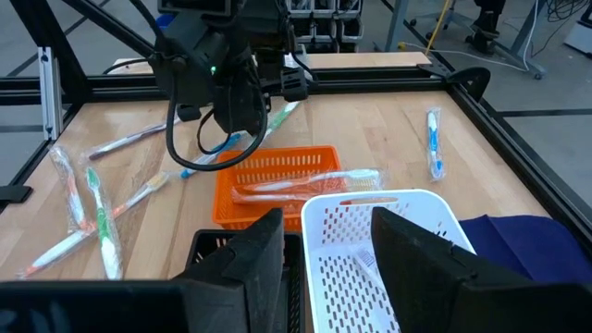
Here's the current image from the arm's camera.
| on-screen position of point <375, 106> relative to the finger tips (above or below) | above |
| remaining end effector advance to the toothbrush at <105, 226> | 0.210 m |
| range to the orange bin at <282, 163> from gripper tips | 0.296 m |
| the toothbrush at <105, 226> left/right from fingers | 0.240 m to the left |
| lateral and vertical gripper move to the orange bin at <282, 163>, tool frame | 0.031 m to the left; 0.081 m down |
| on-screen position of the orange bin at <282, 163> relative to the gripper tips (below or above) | above |
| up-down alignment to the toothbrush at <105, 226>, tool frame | 0.134 m down |
